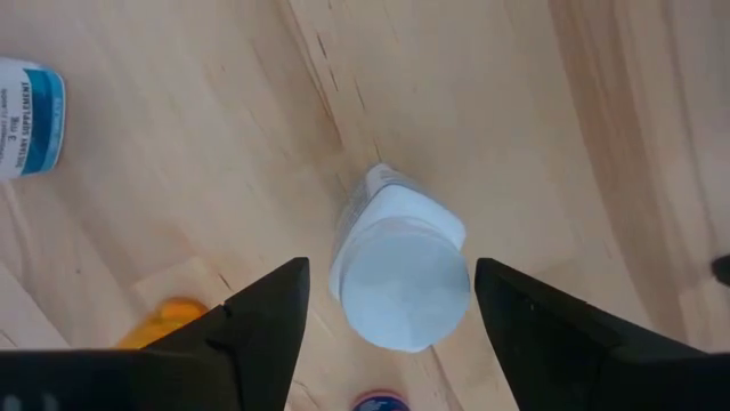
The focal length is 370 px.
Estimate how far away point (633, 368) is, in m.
0.053
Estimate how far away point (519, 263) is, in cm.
19.8
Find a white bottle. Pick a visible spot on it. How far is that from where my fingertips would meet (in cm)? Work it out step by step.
Where the fingertips would meet: at (397, 270), depth ≈ 10.9 cm
White bottle: at (399, 274), depth ≈ 10.4 cm
Forward = object depth - fingertip depth = 10.4 - 10.9 = -0.5 cm
Right of the fingertips ≈ 0.0 cm
Down from the fingertips ≈ 0.0 cm
Distance = √(forward² + right² + down²) = √((-0.5)² + 0.0² + 0.0²) = 0.5 cm
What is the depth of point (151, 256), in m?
0.189
